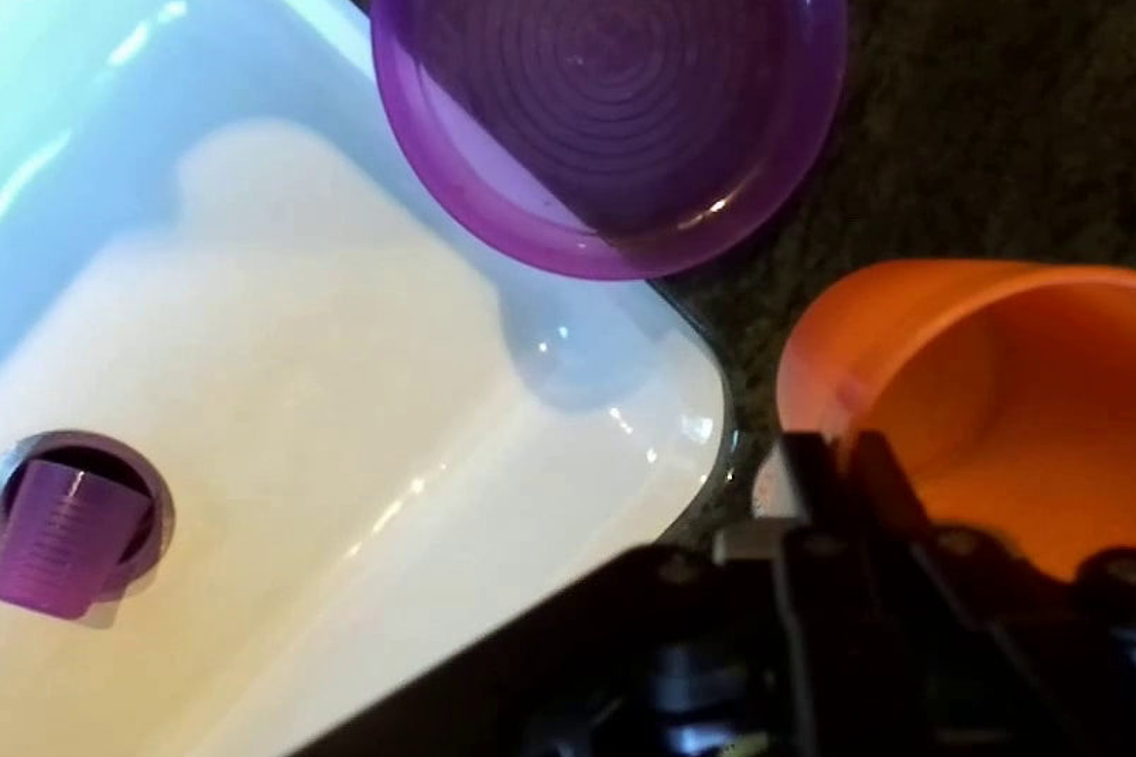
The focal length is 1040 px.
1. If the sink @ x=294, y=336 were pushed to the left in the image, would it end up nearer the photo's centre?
No.
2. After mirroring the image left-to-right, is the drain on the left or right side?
Right.
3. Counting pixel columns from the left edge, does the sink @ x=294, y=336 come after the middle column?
No.
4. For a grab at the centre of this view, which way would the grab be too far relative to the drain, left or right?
Right.
